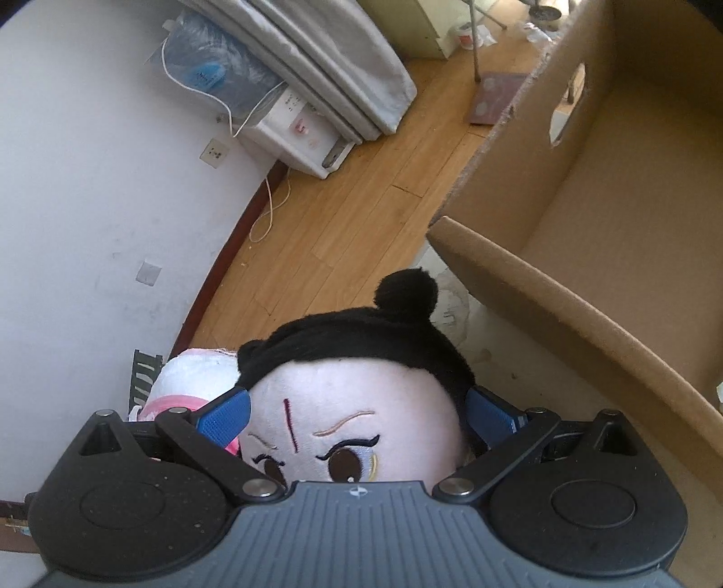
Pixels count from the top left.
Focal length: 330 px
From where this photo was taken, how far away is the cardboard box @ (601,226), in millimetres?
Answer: About 180 mm.
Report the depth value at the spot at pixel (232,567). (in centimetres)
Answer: About 3.8 cm.
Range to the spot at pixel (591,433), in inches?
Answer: About 2.7 in.
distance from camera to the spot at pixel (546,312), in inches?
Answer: About 4.0 in.
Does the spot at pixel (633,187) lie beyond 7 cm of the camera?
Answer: Yep.
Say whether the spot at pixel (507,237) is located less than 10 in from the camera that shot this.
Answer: Yep.
